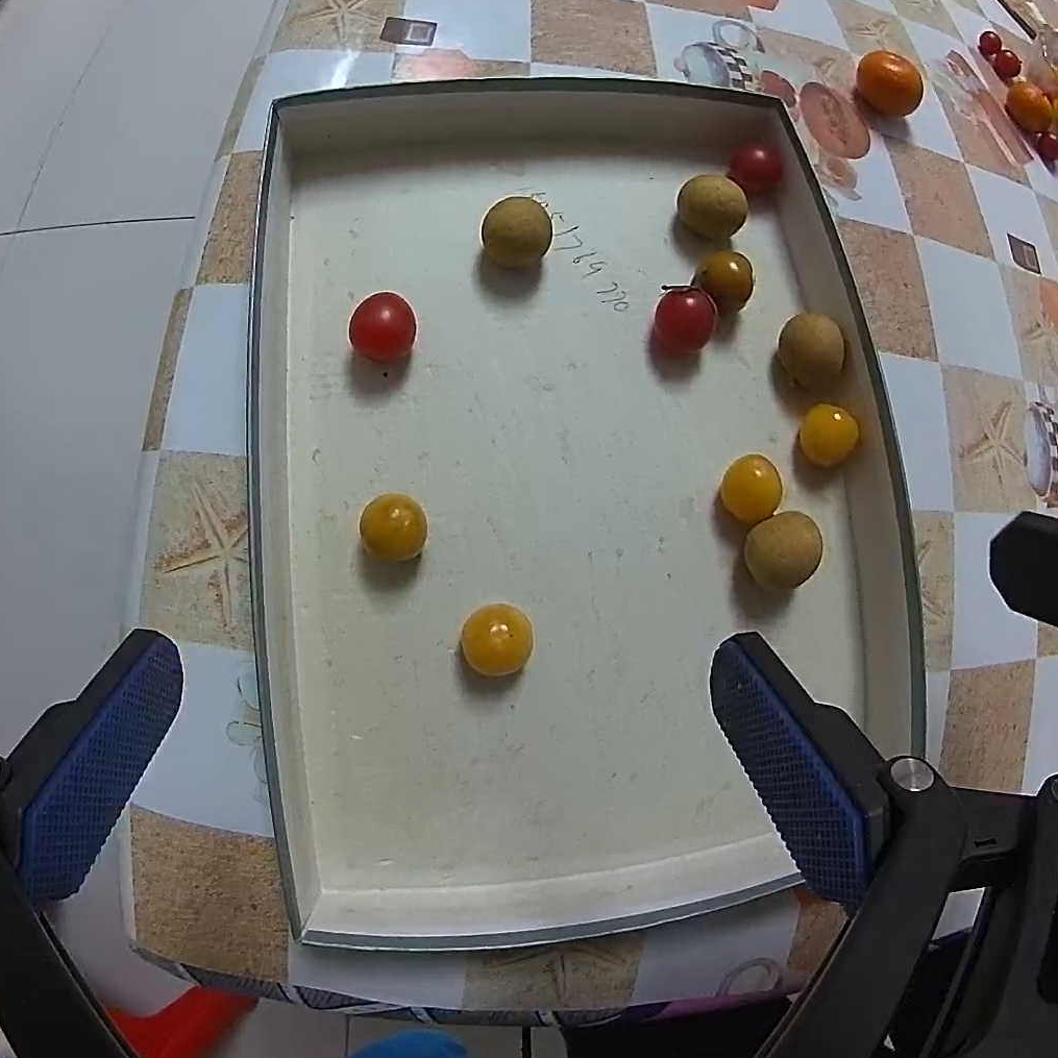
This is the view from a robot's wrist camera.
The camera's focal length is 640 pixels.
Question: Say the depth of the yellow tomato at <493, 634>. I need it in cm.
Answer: Roughly 18.4 cm.

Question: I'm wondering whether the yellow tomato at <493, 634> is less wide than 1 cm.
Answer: No

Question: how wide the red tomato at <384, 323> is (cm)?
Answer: 2.2 cm, roughly.

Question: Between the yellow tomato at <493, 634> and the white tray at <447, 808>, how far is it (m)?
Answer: Around 0.065 m.

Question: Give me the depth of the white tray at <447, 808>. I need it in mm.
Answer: About 188 mm from the camera.

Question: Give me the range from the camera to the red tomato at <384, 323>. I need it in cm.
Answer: 20.5 cm or so.

